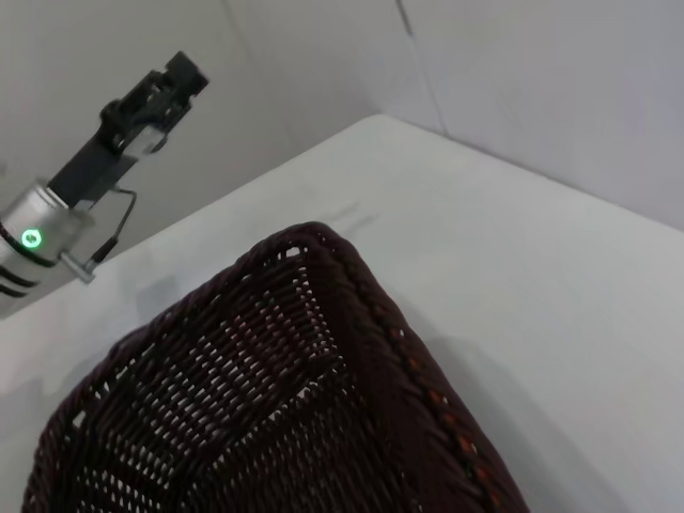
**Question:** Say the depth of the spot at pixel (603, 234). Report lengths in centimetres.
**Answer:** It's 49.4 centimetres away.

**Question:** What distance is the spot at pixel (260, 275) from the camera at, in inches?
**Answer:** Maybe 18.0 inches.

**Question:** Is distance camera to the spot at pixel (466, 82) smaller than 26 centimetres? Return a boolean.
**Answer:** False

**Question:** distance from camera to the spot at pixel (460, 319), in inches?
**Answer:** The spot at pixel (460, 319) sits about 19.3 inches away.

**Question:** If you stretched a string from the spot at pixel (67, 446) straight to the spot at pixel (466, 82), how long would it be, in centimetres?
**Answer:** Roughly 44.0 centimetres in a straight line.

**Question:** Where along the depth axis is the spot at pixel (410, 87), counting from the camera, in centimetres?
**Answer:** The camera is 71.6 centimetres from the spot at pixel (410, 87).

